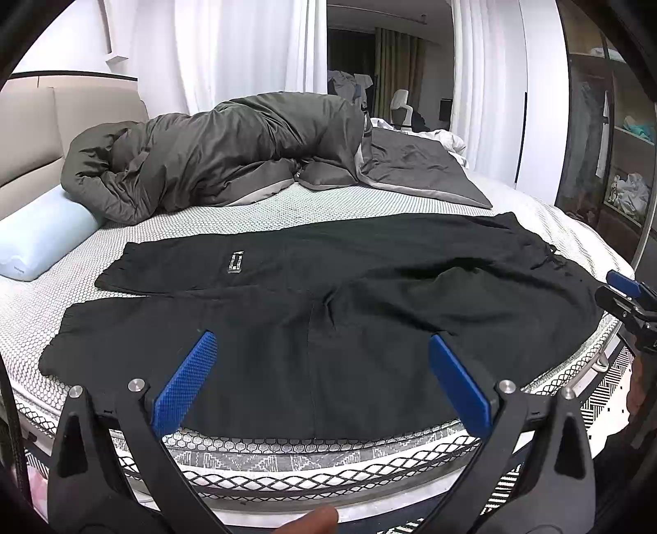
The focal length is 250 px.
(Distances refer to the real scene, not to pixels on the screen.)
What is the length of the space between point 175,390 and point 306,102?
957 millimetres

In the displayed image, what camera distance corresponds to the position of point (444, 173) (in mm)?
902

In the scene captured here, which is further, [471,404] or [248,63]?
[248,63]

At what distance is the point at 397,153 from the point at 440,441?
1.034 m

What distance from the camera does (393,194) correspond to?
76.2 cm

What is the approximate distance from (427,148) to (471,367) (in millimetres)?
1220

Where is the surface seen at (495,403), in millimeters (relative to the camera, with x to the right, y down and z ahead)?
(53, 45, 57)

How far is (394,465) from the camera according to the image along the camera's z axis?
16.3 cm

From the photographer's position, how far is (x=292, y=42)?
139.3cm

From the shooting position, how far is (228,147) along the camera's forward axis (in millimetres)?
590

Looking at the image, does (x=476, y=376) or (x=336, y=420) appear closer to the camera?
(x=476, y=376)

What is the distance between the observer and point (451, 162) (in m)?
1.024

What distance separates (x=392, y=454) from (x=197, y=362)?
19.0 centimetres

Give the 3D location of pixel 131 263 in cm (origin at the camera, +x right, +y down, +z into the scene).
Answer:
(-32.8, 0.6, 34.4)

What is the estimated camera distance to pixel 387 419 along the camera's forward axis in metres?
0.190

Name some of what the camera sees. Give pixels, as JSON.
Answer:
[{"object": "bed", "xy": [288, 206]}, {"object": "pillow", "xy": [45, 238]}]

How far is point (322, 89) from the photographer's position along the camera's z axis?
160.3 centimetres

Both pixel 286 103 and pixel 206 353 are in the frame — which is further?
pixel 286 103
